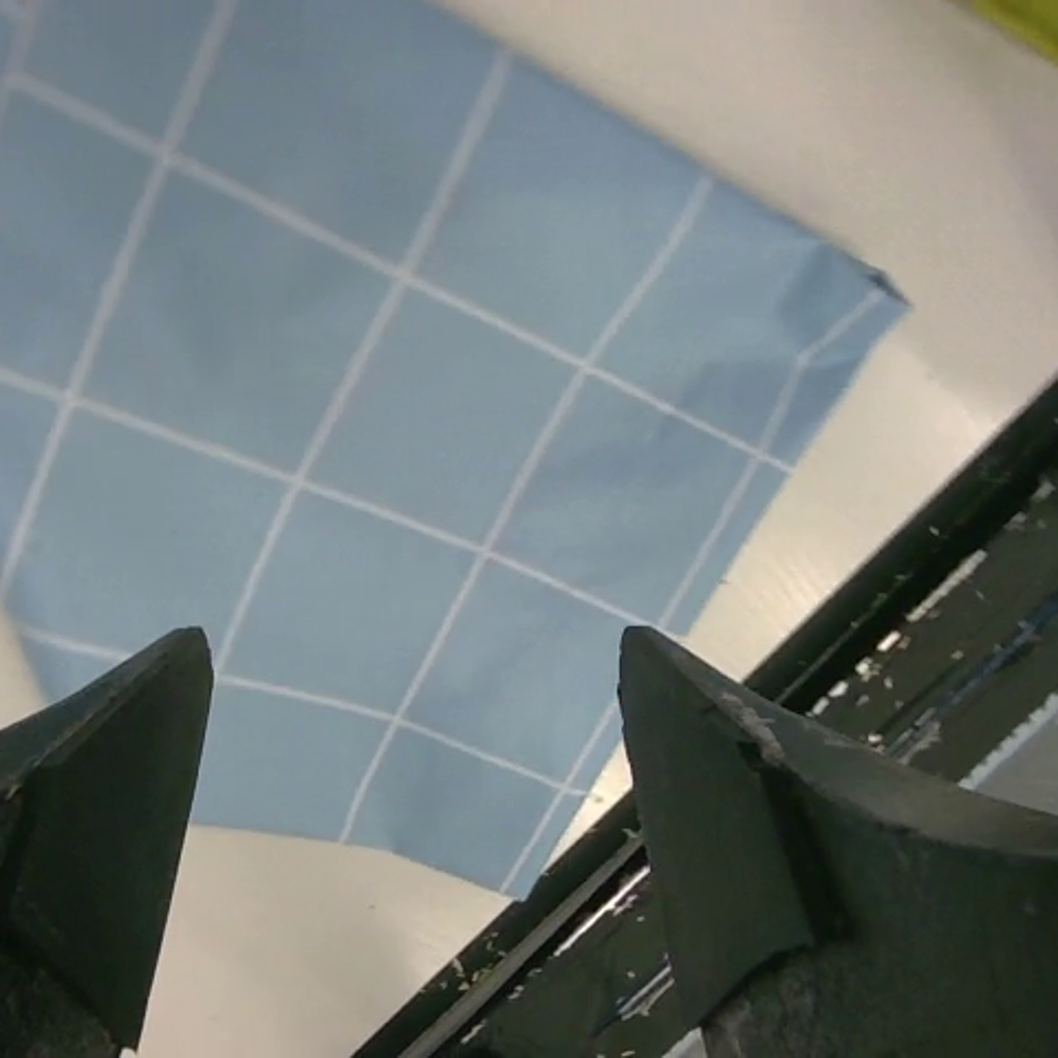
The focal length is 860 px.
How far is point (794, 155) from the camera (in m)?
0.323
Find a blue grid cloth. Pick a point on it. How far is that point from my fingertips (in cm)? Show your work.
Where the fingertips would meet: pixel (409, 638), depth: about 14.9 cm
Blue grid cloth: pixel (344, 351), depth: about 30.6 cm
Forward = object depth - fingertip depth = 30.6 - 14.9 = 15.7 cm
Right of the fingertips: about -2.6 cm
Down from the fingertips: about -8.2 cm
Straight-line distance = sqrt(forward^2 + right^2 + down^2) = sqrt(15.7^2 + (-2.6)^2 + (-8.2)^2) = 17.9 cm
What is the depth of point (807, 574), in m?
0.396
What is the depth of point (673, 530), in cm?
35.4
